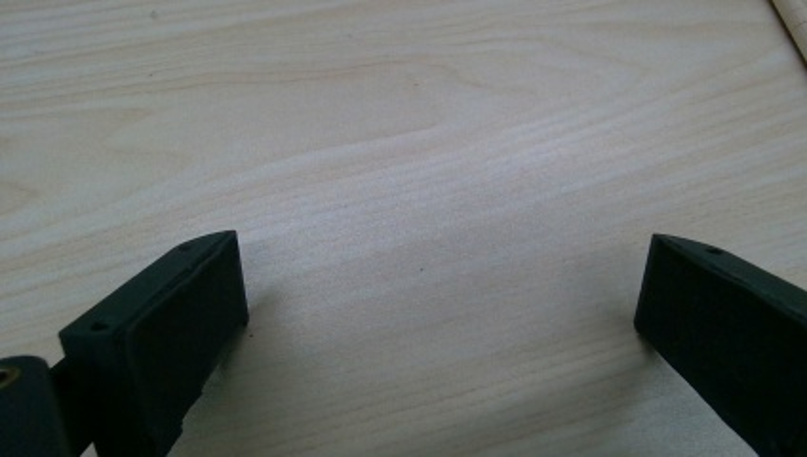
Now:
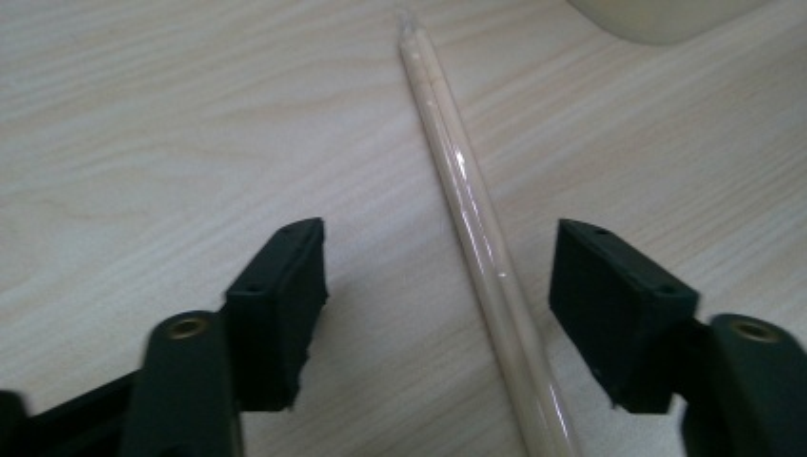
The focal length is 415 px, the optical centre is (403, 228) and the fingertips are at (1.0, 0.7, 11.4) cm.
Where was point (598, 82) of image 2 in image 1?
out of view
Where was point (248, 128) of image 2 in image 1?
[618, 39]
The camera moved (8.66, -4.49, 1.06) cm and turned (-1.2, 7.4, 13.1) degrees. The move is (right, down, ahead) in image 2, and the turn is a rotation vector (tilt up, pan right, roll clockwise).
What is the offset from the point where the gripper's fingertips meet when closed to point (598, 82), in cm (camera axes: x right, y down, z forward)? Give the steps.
In image 1: out of view, so can't triangulate
Estimated depth ~ 14.6 cm
Right of the camera = (x - centre x) * depth / focal length = (598 - 403) * 14.6 / 415 = 6.9 cm
Down from the camera = (y - centre y) * depth / focal length = (82 - 228) * 14.6 / 415 = -5.1 cm
Offset = (right, down, depth) - fingertips = (6.9, -5.1, 14.6) - (1.0, 0.7, 11.4) = (5.9, -5.8, 3.2) cm
Between the fingers? no
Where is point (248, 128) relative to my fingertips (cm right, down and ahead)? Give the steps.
In image 1: (618, 39)
Lens distortion: small
Without the rotation = (618, 39) rotated by (1.2, -7.4, -13.1) degrees = (510, 2)
Disparity in x = 510 - 248 = 262 px
Pixels from centre = 510 - 403 = 107 px
Depth = (focal length * move right - pixels from centre * move ahead) / disparity = (415 * 8.66 - 107 * 1.06) / 262 = (3593.9 - 113.42) / 262 = 3480.48 / 262 = 13.3 cm
Right of the camera = (x - centre x) * depth / focal length = (248 - 403) * 13.3 / 415 = -5.0 cm
Down from the camera = (y - centre y) * depth / focal length = (128 - 228) * 13.3 / 415 = -3.2 cm
Offset = (right, down, depth) - fingertips = (-5.0, -3.2, 13.3) - (1.0, 0.7, 11.4) = (-6.0, -3.9, 1.9) cm
Between the fingers? no
